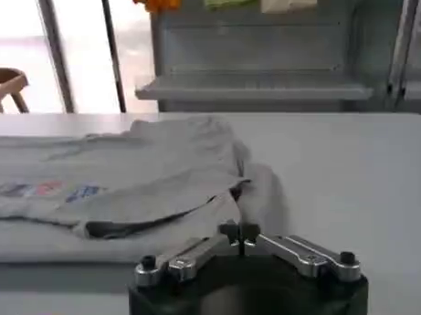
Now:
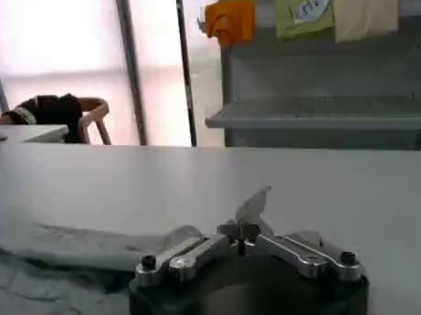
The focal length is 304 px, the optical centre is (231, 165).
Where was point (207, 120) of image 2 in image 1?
[138, 92]
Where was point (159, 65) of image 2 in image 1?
[83, 35]
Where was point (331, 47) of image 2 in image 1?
[259, 21]
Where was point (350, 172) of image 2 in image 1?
[266, 131]
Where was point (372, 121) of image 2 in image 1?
[296, 92]
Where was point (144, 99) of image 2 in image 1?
[69, 70]
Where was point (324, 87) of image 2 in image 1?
[255, 60]
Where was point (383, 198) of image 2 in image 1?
[291, 151]
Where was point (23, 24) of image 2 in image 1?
out of view
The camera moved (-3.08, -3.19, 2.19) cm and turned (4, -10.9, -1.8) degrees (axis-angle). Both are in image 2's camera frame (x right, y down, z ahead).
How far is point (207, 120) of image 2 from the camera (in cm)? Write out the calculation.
Match in image 1: (138, 92)
Lens distortion: small
Without the rotation = (138, 92) rotated by (-4, 10.9, 1.8) degrees = (201, 115)
Parallax in x = 201 - 207 = -6 px, too small to triangulate
Estimated depth: about 123.1 cm
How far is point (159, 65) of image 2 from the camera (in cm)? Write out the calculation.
Match in image 1: (83, 35)
Lens distortion: small
Without the rotation = (83, 35) rotated by (-4, 10.9, 1.8) degrees = (155, 64)
Parallax in x = 155 - 159 = -4 px, too small to triangulate
Estimated depth: about 186.5 cm
